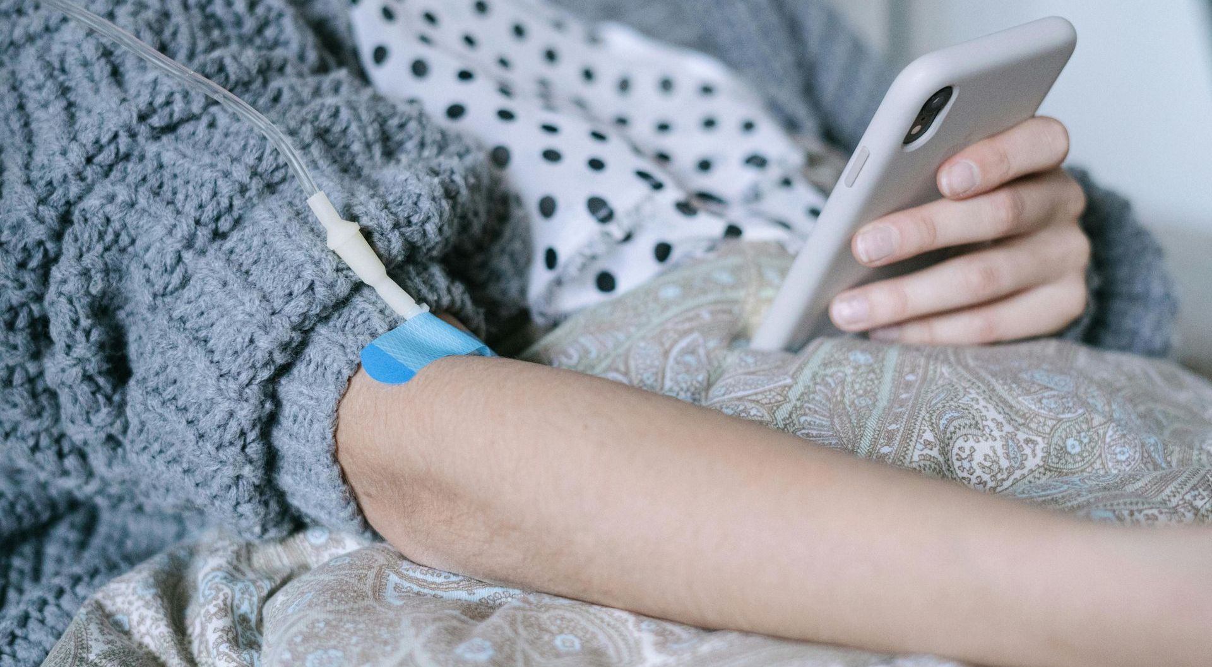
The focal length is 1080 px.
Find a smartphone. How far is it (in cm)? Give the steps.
Pixel: (913, 160)
Endpoints: (753, 346), (1051, 17)
Size in the image = √((1051 − 753)² + (346 − 17)²) = 444 px
Physical size ≈ 15.6 cm
Distance from the camera = focal length × physical size / size in the image = 1080 × 15.6 / 444 = 37.9 cm
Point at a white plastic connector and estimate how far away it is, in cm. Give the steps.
Pixel: (362, 257)
Endpoints: (310, 196), (412, 316)
Size in the image = √((412 − 310)² + (316 − 196)²) = 157 px
Physical size ≈ 4.9 cm
Distance from the camera = focal length × physical size / size in the image = 1080 × 4.9 / 157 = 33.7 cm
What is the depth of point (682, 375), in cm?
39.7
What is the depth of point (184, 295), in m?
0.34
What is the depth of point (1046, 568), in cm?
27.7
